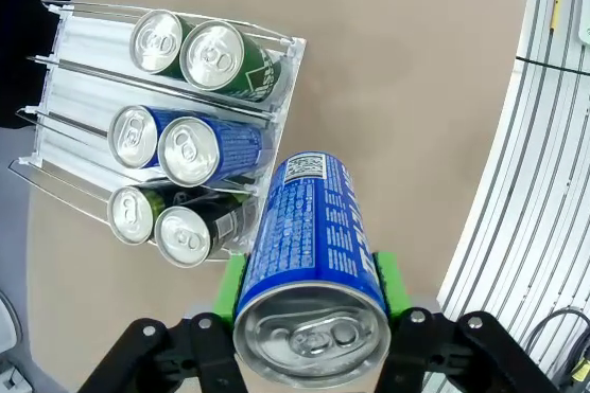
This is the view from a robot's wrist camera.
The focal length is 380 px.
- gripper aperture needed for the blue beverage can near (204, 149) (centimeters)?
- 4.8 cm
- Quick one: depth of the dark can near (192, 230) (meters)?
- 0.293 m
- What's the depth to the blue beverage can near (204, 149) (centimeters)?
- 27.0 cm
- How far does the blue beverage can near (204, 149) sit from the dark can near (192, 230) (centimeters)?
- 7.1 cm
